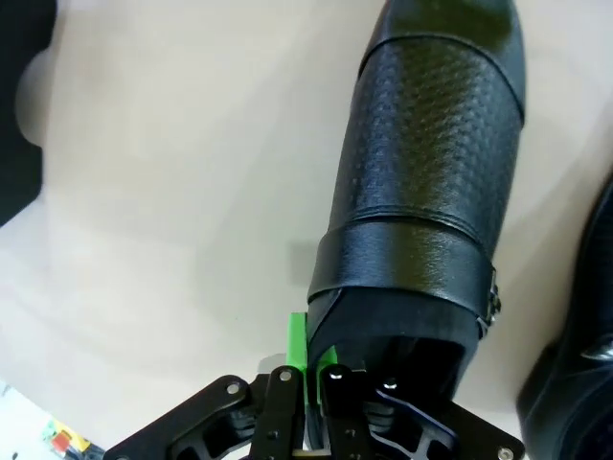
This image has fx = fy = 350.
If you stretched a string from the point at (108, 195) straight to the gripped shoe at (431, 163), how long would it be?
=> About 0.208 m.
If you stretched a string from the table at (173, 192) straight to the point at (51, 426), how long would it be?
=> About 0.779 m.
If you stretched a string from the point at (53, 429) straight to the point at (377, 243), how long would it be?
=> About 0.887 m.
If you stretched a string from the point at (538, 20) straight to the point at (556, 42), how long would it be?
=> About 0.016 m.
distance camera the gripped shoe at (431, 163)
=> About 0.107 m.
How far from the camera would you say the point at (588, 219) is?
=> About 0.164 m.
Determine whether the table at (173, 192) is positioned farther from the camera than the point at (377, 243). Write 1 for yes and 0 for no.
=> 1
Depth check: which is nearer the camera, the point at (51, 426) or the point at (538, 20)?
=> The point at (538, 20).
